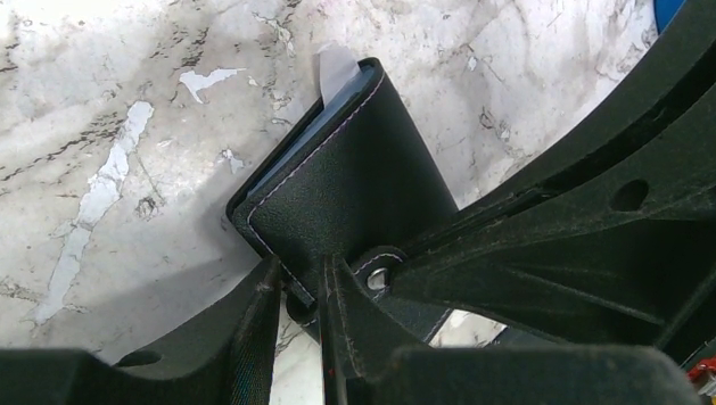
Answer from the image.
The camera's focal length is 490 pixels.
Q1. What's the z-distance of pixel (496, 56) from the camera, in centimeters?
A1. 23.7 cm

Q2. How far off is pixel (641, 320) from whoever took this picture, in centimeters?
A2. 15.2 cm

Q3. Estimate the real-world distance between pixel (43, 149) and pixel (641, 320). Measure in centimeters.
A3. 17.2 cm

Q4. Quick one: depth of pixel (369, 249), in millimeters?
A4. 169 mm

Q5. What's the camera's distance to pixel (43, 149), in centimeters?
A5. 11.4 cm

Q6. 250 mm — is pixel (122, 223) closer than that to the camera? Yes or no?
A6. yes

